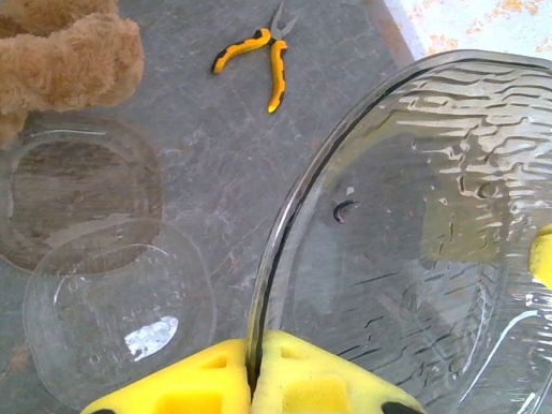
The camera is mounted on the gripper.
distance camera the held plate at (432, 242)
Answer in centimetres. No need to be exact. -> 15
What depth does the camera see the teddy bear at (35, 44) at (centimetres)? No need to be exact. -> 28
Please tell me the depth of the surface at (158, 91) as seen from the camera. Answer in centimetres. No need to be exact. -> 43
